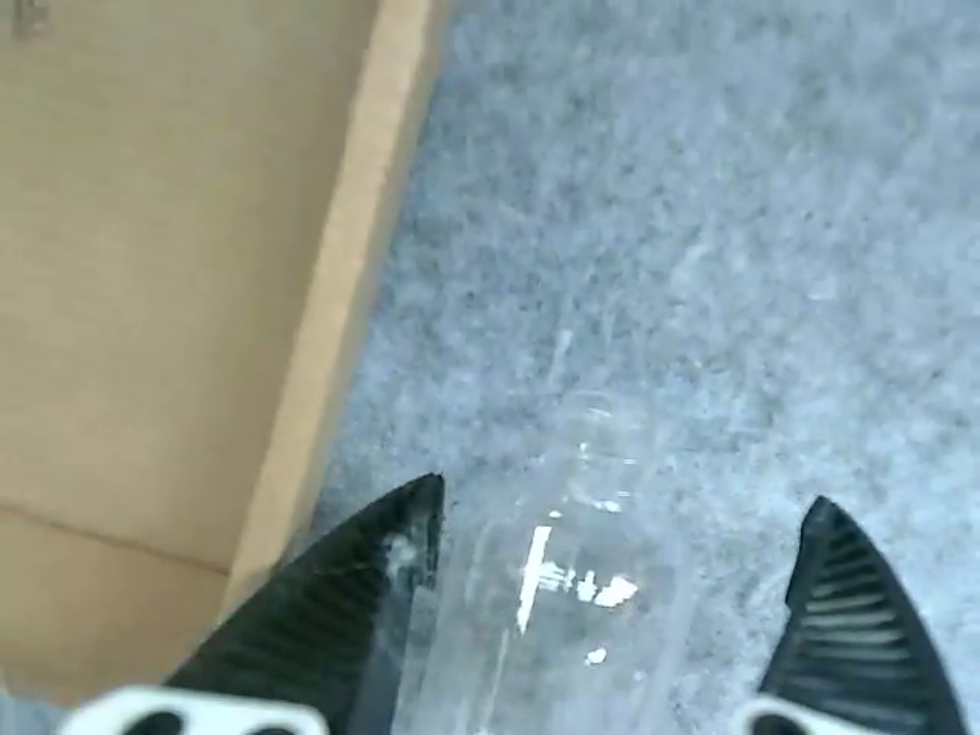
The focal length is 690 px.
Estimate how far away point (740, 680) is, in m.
0.148
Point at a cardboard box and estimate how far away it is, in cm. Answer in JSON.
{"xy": [205, 156], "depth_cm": 12.3}
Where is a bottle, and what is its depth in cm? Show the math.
Pixel: (562, 619)
Endpoints: (456, 549), (686, 624)
Apparent size = sqrt((686 - 456)**2 + (624 - 549)**2) = 242 px
True size ~ 5.1 cm
Distance from the camera = focal length * true size / apparent size = 690 * 5.1 / 242 = 14.5 cm
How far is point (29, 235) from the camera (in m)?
0.125
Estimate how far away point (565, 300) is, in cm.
13.0
